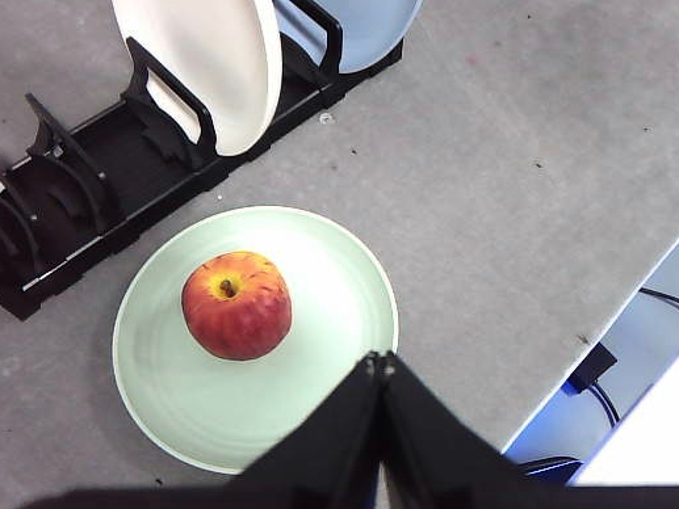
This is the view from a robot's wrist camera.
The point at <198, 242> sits 0.467 meters from the camera.
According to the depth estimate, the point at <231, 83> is 0.472 meters from the camera.
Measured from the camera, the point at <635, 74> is 0.563 meters away.
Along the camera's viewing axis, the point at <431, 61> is 0.574 meters out.
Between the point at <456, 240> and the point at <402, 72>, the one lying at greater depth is the point at <402, 72>.
